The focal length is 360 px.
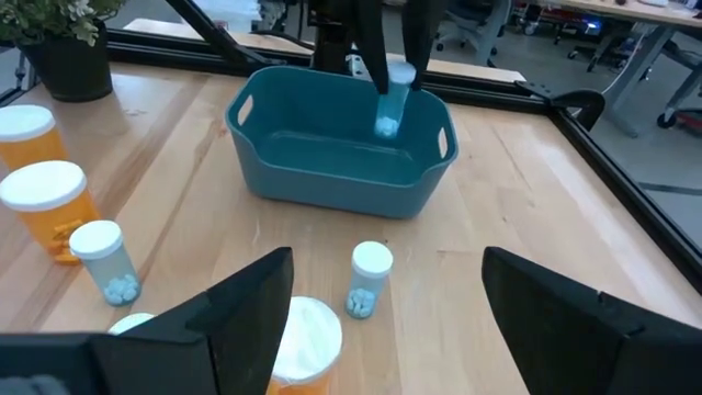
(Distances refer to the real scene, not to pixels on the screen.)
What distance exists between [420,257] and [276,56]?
414 millimetres

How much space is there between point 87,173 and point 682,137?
366.9 centimetres

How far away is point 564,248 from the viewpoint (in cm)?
35.1

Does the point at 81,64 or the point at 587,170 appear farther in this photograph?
the point at 587,170

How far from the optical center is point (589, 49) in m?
3.79

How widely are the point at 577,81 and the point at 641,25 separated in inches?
39.73

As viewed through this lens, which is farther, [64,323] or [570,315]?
[64,323]

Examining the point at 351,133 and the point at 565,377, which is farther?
the point at 351,133

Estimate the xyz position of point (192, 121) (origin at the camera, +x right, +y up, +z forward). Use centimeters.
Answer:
(-19.2, 9.3, 42.3)

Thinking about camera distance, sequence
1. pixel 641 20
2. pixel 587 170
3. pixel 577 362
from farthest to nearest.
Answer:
pixel 641 20, pixel 587 170, pixel 577 362

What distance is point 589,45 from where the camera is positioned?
151.55 inches

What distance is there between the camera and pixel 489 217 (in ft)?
1.21

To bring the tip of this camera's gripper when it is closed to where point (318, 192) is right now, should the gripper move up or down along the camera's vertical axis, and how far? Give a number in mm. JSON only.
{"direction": "up", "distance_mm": 24}

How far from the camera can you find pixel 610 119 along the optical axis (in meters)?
2.74

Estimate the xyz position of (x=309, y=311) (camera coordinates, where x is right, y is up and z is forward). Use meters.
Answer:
(-0.023, -0.060, 0.189)

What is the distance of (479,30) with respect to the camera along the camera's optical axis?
327.6cm

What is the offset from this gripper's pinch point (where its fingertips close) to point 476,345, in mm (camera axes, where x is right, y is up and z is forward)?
(81, -89, 151)

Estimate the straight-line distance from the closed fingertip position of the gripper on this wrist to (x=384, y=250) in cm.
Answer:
12.7

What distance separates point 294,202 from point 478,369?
207 millimetres

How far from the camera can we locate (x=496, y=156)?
1.516 ft

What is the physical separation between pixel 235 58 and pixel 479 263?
43.0 cm

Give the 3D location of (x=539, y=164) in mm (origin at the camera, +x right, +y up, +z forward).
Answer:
(246, 46, 463)

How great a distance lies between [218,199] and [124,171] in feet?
0.33

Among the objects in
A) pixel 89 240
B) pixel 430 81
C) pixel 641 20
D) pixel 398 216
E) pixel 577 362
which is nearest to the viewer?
pixel 577 362

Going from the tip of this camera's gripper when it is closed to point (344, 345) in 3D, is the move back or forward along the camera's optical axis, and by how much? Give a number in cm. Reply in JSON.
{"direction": "forward", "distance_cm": 13.7}

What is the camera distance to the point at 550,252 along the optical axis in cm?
34.2

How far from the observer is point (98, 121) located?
39.8 centimetres
